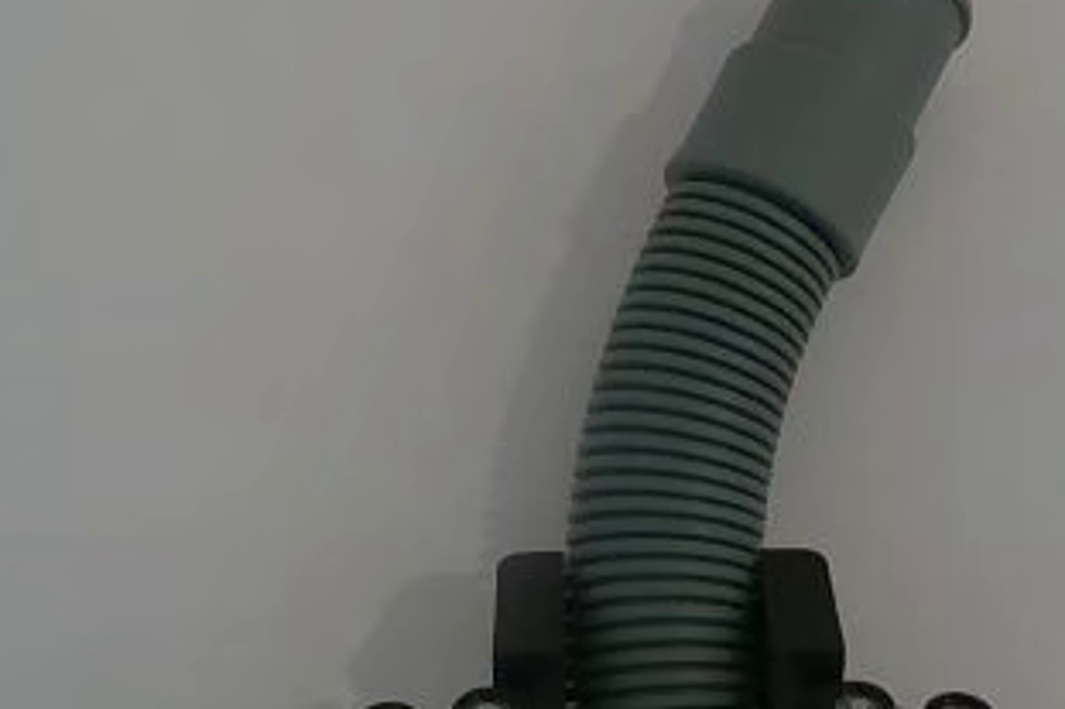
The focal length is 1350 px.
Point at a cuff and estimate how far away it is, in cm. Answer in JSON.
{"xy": [840, 63], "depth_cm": 16.3}
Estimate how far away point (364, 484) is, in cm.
15.5
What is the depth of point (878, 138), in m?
0.16
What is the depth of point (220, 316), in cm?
15.6
